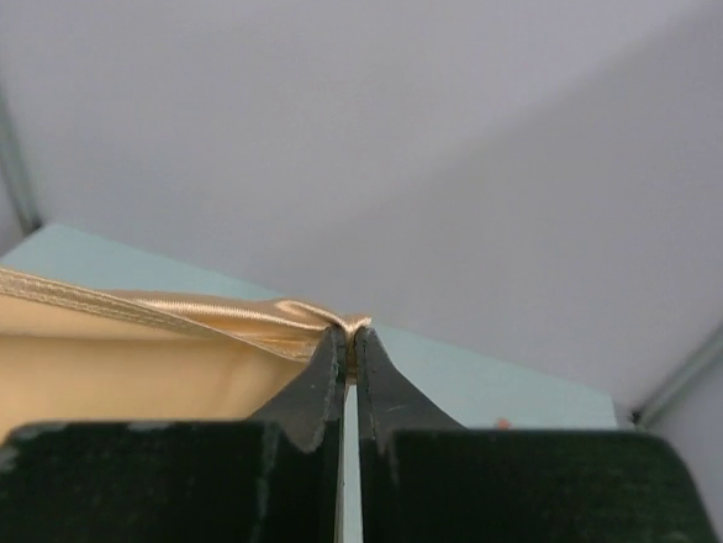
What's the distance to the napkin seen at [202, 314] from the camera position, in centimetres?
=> 18.4 cm.
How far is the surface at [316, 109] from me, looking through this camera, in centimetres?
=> 65.7 cm.
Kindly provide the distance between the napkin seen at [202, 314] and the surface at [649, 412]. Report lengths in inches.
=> 35.1 in.
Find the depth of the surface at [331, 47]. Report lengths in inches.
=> 23.7 in.
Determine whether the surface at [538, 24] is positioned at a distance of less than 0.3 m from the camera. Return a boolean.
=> False
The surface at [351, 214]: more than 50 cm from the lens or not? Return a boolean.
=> True
